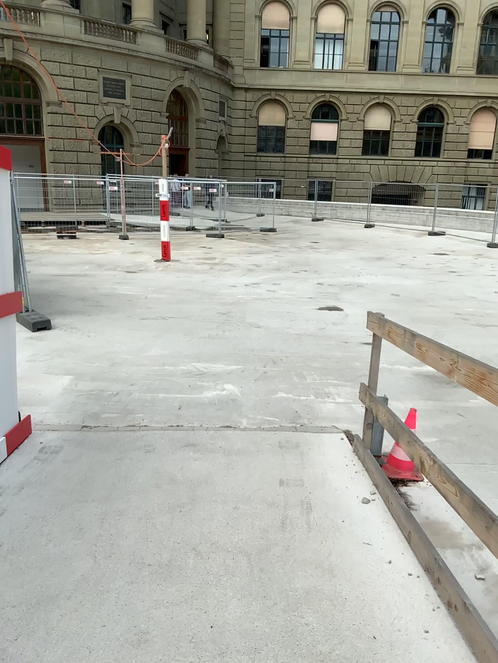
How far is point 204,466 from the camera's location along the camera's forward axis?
12.2ft

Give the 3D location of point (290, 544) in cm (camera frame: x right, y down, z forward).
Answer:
(20, 109, 280)

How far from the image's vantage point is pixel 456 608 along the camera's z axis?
2.18 metres

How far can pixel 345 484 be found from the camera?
3.49m

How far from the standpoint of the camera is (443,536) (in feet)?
10.9

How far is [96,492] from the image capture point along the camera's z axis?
10.9 feet

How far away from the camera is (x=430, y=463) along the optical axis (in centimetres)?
254

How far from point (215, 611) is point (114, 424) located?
2.41m

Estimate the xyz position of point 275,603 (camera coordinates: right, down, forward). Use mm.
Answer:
(105, 1160, 2338)

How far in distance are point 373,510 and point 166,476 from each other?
4.28ft

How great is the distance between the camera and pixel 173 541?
9.16 ft

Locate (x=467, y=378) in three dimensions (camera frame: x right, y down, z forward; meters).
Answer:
(0.92, 0.21, 2.35)

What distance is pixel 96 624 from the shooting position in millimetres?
2189

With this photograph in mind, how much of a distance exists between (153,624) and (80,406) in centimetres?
290

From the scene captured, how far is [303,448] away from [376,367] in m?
0.83

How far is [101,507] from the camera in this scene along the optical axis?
3123 millimetres

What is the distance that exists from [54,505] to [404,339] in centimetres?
217
